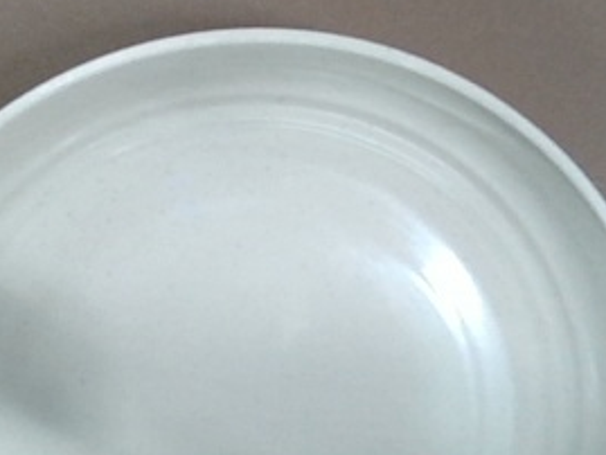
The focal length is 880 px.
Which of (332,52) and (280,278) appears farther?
(280,278)

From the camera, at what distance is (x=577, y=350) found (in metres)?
0.219

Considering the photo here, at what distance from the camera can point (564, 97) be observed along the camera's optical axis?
8.85 inches

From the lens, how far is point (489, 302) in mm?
221

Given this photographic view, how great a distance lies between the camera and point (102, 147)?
0.652ft

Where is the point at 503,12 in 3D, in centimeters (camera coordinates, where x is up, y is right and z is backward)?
(5.3, 4.9, -22.0)

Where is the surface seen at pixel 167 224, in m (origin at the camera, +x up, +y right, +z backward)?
(0.001, -0.033, -0.211)

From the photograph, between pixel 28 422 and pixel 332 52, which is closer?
pixel 332 52

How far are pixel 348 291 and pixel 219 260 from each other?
0.108 ft

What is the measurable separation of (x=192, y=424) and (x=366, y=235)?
0.212ft

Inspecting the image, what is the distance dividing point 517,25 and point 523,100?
1.8cm

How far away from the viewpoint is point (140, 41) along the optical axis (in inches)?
8.24

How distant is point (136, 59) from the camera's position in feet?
0.600

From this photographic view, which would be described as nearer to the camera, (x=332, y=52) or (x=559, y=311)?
(x=332, y=52)

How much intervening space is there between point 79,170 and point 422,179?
8.1 cm

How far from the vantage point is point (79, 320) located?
0.693ft

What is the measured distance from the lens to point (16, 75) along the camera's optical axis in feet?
0.677

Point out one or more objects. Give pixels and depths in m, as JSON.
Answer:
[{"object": "beige plate", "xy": [503, 206], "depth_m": 0.211}]
